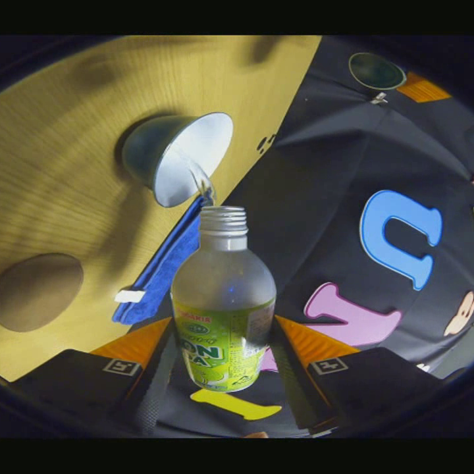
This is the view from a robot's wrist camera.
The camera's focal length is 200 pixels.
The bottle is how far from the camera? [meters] 0.105 meters
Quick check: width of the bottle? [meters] 0.062 meters
